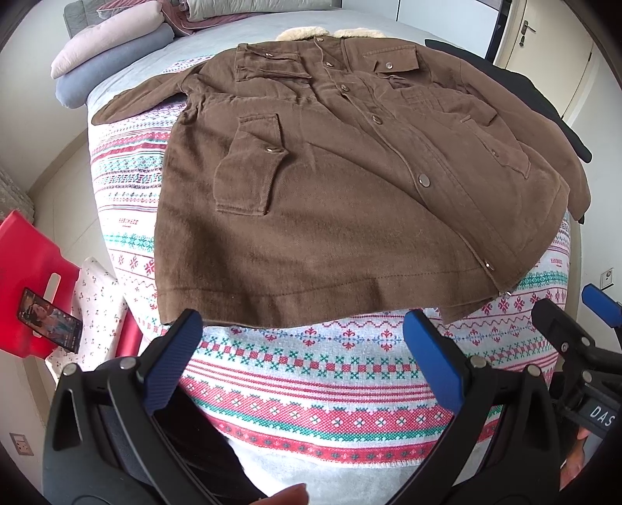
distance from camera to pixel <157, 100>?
348 millimetres
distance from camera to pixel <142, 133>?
329 millimetres
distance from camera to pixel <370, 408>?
131 millimetres
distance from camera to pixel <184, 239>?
202 millimetres
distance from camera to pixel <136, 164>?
288 millimetres
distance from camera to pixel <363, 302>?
182 millimetres
